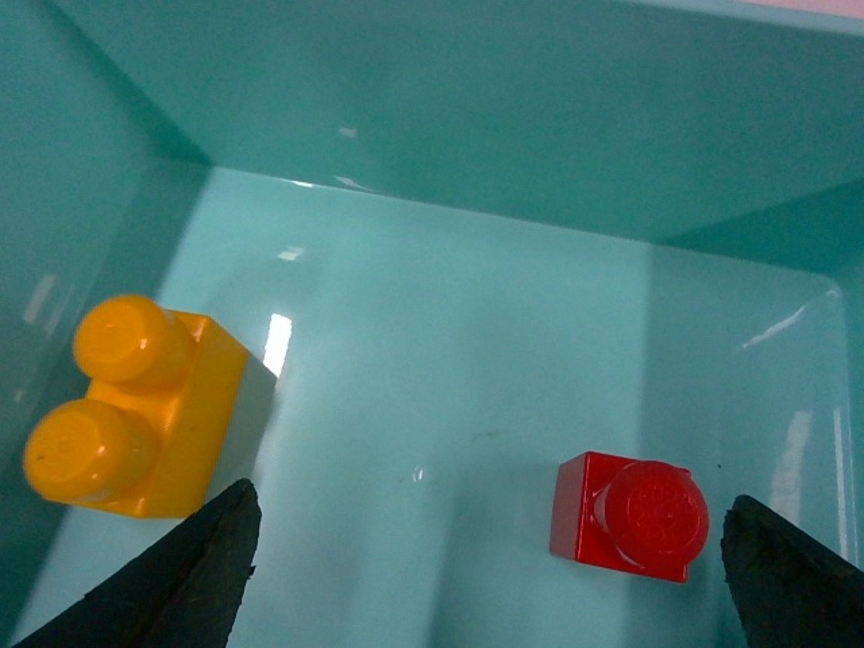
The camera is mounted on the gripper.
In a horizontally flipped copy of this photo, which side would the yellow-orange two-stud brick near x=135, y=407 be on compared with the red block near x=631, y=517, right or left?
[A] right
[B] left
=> [A]
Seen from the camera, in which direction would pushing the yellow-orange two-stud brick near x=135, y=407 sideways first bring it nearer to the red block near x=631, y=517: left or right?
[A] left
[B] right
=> [B]
